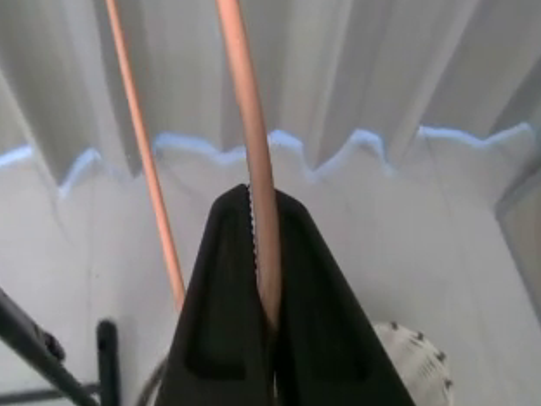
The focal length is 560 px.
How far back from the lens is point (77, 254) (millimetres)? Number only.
1164
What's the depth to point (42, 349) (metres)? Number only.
0.553
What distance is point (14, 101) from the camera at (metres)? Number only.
0.970
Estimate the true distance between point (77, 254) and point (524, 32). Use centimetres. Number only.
97.6
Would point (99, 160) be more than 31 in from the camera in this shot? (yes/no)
yes
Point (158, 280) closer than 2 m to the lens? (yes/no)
yes
